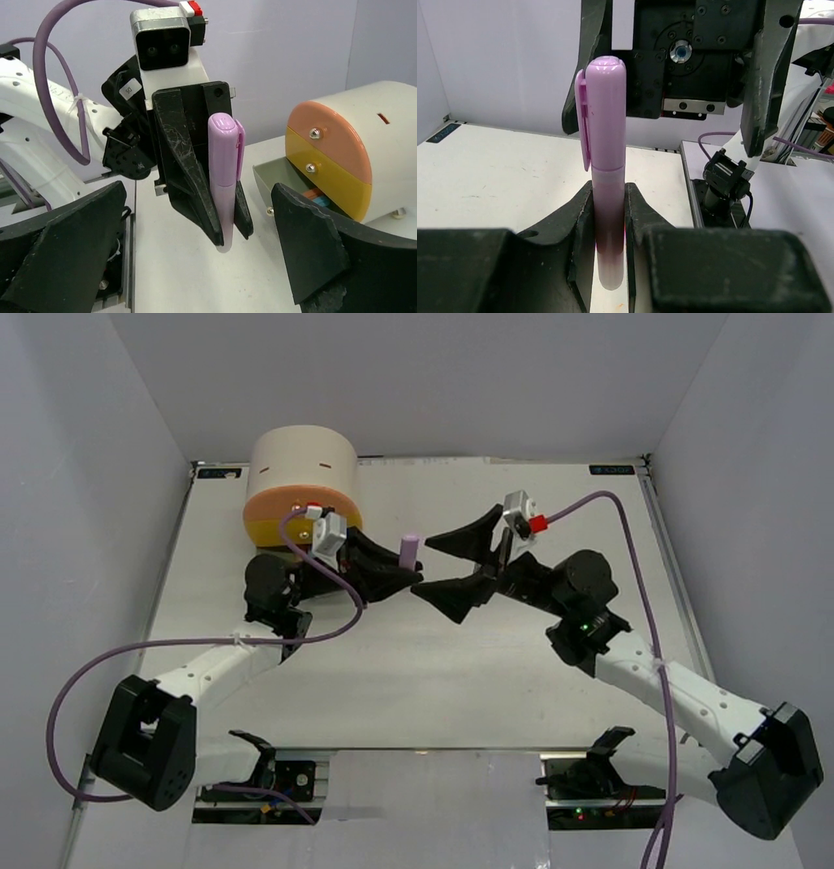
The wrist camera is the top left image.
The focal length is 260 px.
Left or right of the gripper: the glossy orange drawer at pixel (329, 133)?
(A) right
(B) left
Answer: A
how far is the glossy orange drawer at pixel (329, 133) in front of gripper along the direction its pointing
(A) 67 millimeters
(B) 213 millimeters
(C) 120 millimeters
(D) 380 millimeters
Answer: B
